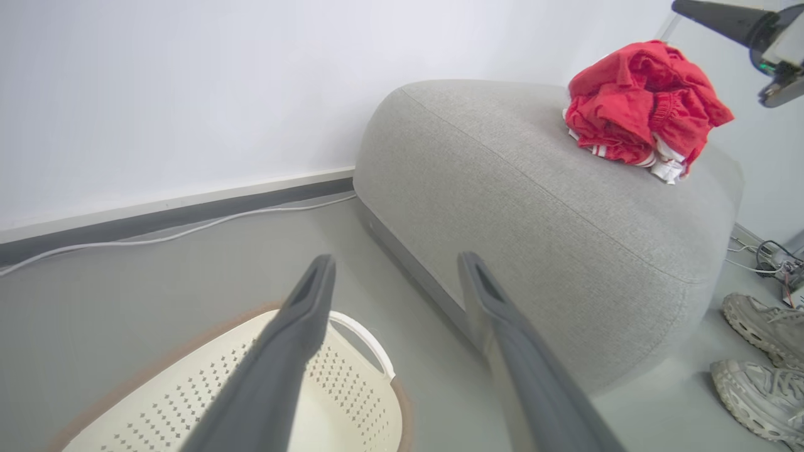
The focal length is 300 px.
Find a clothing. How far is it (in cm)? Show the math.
Location: (635, 106)
Endpoints: (590, 66), (699, 155)
Apparent size = sqrt((699 - 590)**2 + (155 - 66)**2) = 141 px
Real size ~ 18.8 cm
Distance = focal length * real size / apparent size = 300 * 18.8 / 141 = 40.0 cm
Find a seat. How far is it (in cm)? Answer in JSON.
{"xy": [503, 176], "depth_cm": 40.5}
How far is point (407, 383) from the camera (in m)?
0.500
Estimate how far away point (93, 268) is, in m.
0.474
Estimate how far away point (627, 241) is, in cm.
33.6
